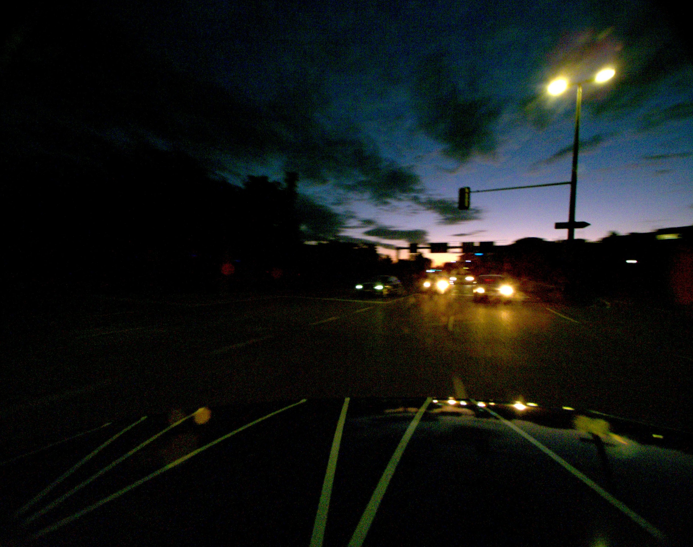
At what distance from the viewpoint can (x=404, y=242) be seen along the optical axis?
55548 millimetres

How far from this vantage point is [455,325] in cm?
780

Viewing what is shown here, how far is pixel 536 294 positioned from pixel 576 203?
7.39 m

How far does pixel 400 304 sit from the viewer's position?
1333 centimetres

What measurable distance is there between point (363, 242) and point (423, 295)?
31.2 meters

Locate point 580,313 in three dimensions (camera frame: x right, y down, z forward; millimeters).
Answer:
(9659, 1565, 10105)

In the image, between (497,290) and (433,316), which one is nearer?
(433,316)

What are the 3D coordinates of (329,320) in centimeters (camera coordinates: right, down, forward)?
(-65, 157, 871)

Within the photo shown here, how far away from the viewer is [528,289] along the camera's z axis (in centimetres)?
2032

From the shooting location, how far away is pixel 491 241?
48.8m

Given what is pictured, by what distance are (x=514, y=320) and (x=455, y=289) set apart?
53.7ft

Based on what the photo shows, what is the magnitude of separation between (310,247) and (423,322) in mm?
30121

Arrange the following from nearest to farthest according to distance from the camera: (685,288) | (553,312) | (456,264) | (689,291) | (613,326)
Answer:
(613,326) < (553,312) < (689,291) < (685,288) < (456,264)

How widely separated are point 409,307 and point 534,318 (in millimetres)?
4821

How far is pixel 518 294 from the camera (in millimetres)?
19584

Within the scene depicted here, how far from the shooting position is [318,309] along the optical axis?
11115mm

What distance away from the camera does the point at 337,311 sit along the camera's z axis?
1055 cm

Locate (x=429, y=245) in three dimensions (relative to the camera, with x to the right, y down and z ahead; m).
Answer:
(17.89, -6.75, 53.41)

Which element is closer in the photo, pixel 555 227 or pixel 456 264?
pixel 555 227

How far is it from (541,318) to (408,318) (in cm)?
497

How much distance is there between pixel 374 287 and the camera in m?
15.4

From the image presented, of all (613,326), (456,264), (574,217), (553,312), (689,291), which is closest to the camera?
(613,326)
